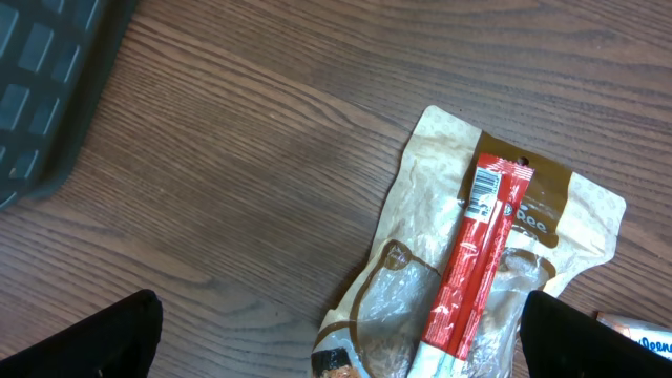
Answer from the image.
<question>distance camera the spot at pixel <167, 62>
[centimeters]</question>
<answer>I'd estimate 26.4 centimeters.</answer>
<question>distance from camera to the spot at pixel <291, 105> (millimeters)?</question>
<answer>257 millimeters.</answer>
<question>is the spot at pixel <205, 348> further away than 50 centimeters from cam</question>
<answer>nope</answer>
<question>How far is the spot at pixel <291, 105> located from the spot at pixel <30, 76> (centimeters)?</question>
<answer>Just about 15.6 centimeters.</answer>
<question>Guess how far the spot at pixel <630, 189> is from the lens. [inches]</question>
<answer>Somewhere near 9.5 inches.</answer>
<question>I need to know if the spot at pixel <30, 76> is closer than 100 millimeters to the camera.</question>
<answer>nope</answer>
